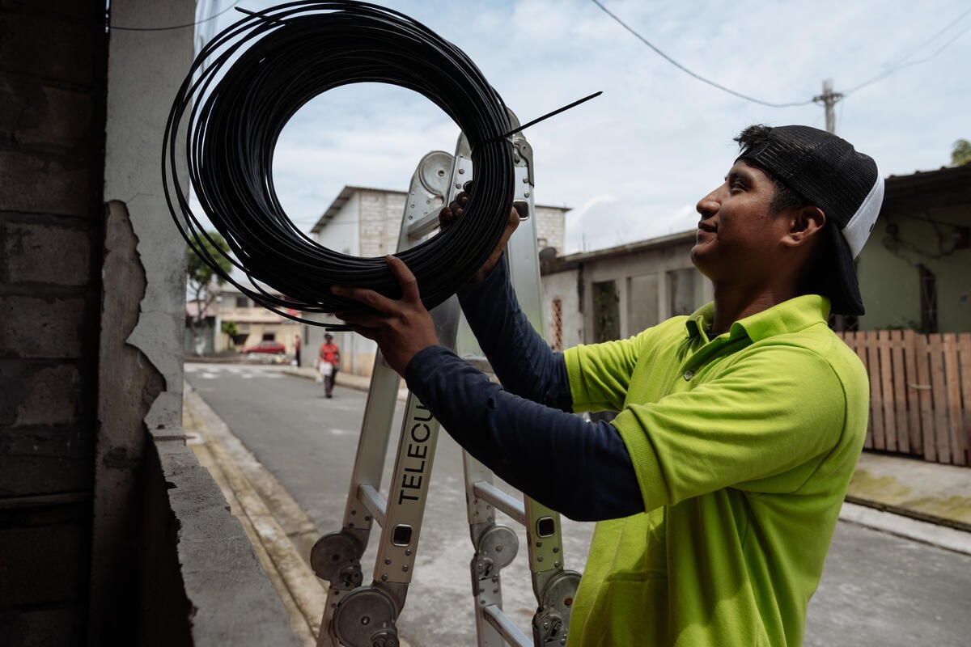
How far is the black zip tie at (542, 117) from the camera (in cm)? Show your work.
Endpoints: (500, 138), (601, 91)
Real size ≈ 22.8 cm
Size in the image = √((601 − 500)² + (138 − 91)²) = 111 px
Focal length ≈ 710 px
Depth = focal length × real size ÷ size in the image = 710 × 22.8 ÷ 111 = 145.8 cm
